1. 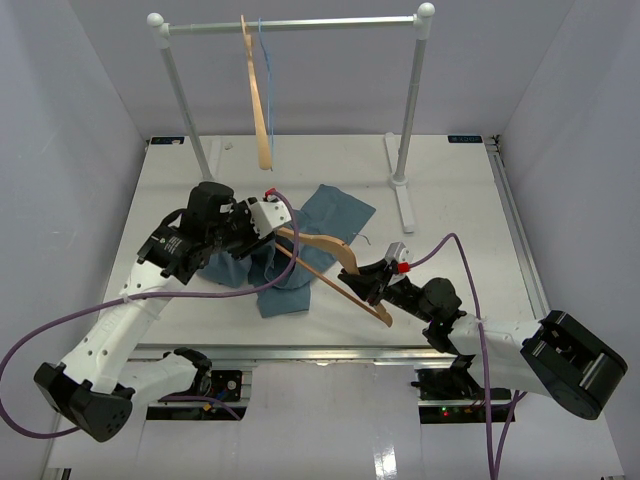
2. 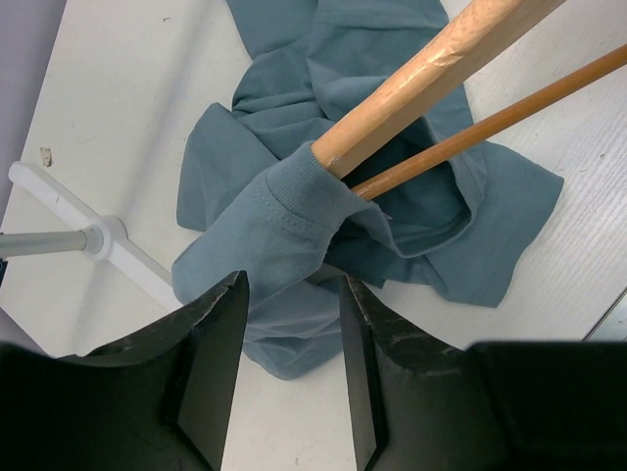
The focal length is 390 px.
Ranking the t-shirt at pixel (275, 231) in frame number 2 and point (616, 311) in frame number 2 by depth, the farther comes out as point (616, 311) in frame number 2.
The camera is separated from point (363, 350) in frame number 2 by 94 mm.
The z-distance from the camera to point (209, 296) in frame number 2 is 117 mm.
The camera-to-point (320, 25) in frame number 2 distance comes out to 325 mm.
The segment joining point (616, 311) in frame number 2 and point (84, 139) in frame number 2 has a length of 613 mm.
